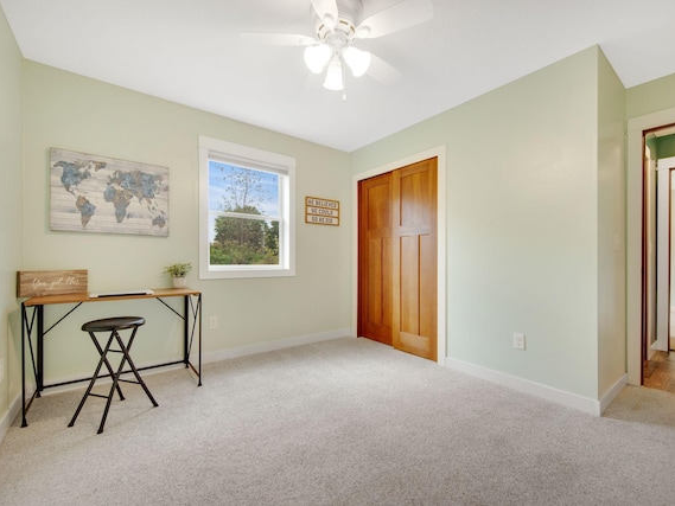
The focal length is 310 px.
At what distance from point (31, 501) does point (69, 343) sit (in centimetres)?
138

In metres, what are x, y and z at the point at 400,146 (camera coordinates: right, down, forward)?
(0.71, -1.21, 3.51)

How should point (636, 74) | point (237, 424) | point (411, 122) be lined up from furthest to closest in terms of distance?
point (411, 122), point (636, 74), point (237, 424)

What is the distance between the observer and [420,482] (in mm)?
1434

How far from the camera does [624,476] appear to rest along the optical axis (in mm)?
1475

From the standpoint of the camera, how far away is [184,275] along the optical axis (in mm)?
2784

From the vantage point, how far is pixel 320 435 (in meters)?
1.82

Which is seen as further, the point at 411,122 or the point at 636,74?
the point at 411,122

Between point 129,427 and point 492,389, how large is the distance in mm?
2572

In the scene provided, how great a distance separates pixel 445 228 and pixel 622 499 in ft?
7.01

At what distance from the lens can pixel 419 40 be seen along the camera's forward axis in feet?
6.69

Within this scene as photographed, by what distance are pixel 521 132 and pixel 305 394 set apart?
2667mm

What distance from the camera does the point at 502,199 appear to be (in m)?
2.59

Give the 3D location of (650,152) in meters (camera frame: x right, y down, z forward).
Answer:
(3.17, -1.02, 3.14)

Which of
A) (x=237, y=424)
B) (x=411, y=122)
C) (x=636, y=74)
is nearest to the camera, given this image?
(x=237, y=424)

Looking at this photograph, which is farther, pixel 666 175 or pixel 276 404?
pixel 666 175

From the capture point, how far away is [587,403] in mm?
2081

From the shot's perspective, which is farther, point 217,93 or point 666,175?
point 666,175

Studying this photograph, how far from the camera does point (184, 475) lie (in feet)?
4.85

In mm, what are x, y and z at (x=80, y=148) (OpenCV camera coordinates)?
(-2022, -821, 2439)

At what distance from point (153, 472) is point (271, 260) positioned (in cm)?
234

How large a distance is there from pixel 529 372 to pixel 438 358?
821 mm

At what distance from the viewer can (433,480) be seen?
57.1 inches
